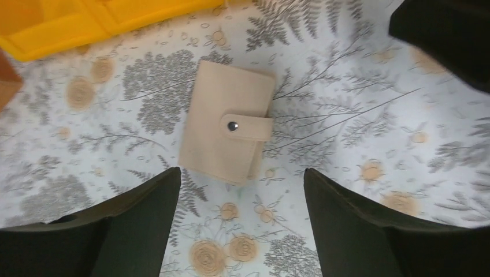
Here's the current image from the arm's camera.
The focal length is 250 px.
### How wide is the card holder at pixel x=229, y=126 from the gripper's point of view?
8.2 cm.

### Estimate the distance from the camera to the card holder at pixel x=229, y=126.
22.6 cm.

